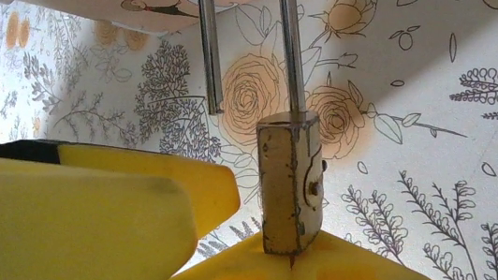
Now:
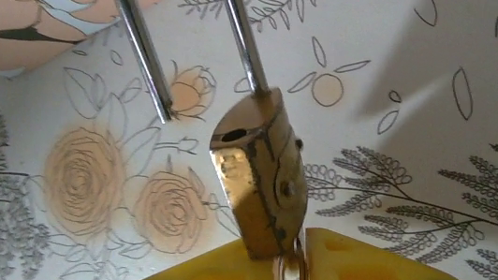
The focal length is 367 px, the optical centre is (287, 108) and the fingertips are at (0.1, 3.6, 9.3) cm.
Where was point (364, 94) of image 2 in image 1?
out of view
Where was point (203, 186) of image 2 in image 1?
[362, 97]
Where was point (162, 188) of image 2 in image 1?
[322, 101]
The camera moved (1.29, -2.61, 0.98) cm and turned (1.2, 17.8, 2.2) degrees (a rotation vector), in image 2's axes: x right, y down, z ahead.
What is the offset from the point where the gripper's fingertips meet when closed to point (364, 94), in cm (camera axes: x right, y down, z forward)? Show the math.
Match in image 1: out of view, so can't triangulate
Depth by eye ~ 10.0 cm
Right of the camera = (x - centre x) * depth / focal length = (364 - 287) * 10.0 / 367 = 2.1 cm
Down from the camera = (y - centre y) * depth / focal length = (94 - 108) * 10.0 / 367 = -0.4 cm
From the fingertips = (right, down, depth) - fingertips = (2.1, -0.4, 10.0) - (0.1, 3.6, 9.3) = (2.0, -4.0, 0.7) cm
If I closed now, would that point be between the fingertips? no
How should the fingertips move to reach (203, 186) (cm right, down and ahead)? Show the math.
Match in image 1: (362, 97)
Lens distortion: small
Without the rotation = (362, 97) rotated by (-1.2, -17.8, -2.2) degrees = (246, 104)
Parallax in y = 104 - 186 = -82 px
Pixels from centre = 104 - 108 = -4 px
Depth = (focal length * move down - pixels from centre * move ahead) / parallax = (367 * (-2.61) - (-4) * 0.98) / (-82) = (-957.87 - (-3.92)) / (-82) = -953.95 / (-82) = 11.6 cm
Right of the camera = (x - centre x) * depth / focal length = (203 - 287) * 11.6 / 367 = -2.7 cm
Down from the camera = (y - centre y) * depth / focal length = (186 - 108) * 11.6 / 367 = 2.5 cm
From the fingertips = (right, down, depth) - fingertips = (-2.7, 2.5, 11.6) - (0.1, 3.6, 9.3) = (-2.8, -1.1, 2.3) cm
If I closed now, would that point be between the fingertips? no
